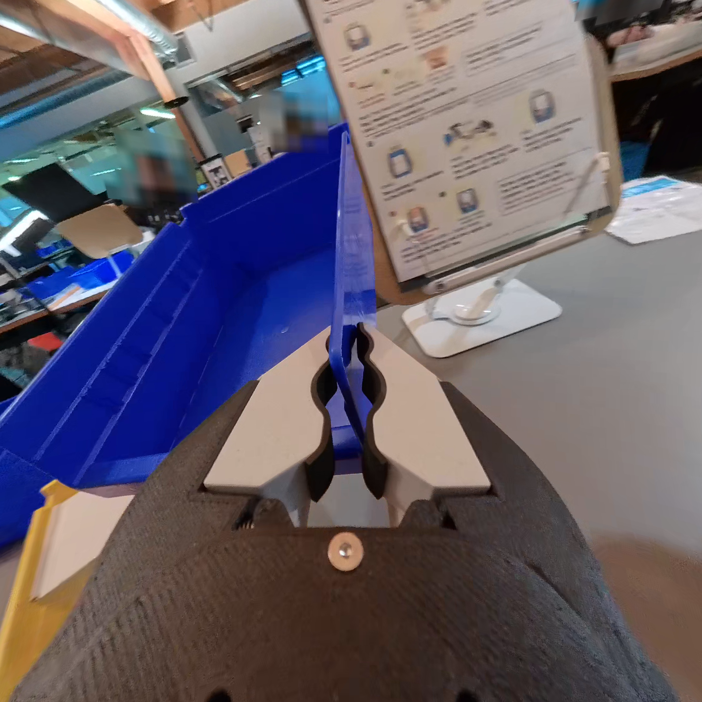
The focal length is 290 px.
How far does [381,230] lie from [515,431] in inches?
11.47

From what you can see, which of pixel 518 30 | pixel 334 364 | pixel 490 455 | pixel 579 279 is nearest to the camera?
pixel 490 455

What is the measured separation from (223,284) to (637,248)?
703mm

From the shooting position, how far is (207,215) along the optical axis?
32.9 cm

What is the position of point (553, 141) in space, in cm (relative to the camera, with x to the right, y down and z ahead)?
(24.3, -25.1, 35.3)

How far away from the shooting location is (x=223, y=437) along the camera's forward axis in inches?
2.96

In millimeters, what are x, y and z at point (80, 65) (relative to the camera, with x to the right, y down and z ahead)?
(-4280, -4517, 4662)

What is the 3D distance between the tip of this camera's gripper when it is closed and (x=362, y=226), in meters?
0.111

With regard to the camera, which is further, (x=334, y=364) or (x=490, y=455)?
(x=334, y=364)

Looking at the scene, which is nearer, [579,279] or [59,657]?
[59,657]

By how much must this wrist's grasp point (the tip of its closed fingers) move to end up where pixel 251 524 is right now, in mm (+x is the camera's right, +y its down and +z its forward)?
(-20, 49, -94)

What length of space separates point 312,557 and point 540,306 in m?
0.558

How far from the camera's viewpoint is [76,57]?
458.2 centimetres

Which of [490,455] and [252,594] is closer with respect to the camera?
[252,594]

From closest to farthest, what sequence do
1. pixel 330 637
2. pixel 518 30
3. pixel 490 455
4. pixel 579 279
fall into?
pixel 330 637
pixel 490 455
pixel 518 30
pixel 579 279

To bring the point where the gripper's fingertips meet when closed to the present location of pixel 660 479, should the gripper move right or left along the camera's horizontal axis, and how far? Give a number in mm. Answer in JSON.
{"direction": "right", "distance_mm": 287}

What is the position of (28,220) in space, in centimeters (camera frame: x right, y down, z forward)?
(-161.7, -65.6, 147.8)

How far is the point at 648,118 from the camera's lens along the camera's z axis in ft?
7.346

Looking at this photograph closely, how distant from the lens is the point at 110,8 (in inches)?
126.52

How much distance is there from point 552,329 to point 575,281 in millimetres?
141

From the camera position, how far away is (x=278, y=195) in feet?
1.035

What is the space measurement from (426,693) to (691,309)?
1.948 ft

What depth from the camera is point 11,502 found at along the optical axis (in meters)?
0.419

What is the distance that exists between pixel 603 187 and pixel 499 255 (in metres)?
0.152

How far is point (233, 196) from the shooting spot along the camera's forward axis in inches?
12.56

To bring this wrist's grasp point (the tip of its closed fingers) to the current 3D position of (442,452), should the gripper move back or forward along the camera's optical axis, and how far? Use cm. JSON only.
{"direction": "back", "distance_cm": 8.1}

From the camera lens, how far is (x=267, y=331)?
0.283m
